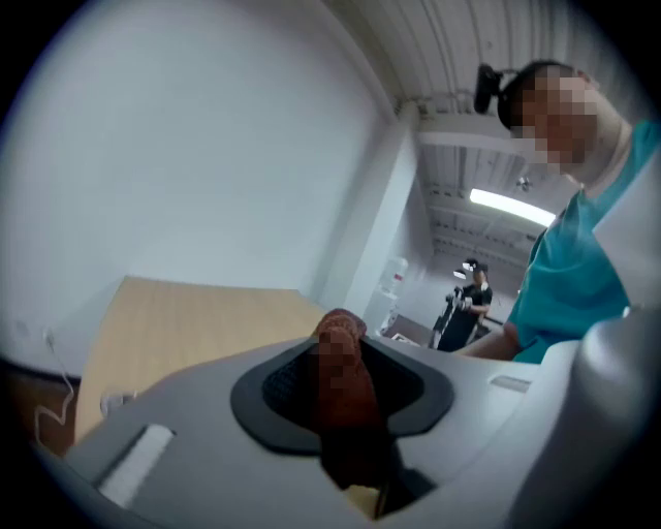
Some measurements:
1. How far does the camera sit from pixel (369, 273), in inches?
52.1 inches
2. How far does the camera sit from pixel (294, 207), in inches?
34.9 inches
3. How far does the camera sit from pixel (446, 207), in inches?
101.3 inches
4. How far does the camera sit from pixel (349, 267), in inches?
47.3 inches
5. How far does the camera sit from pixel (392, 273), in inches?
67.3 inches
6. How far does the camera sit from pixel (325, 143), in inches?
33.8 inches
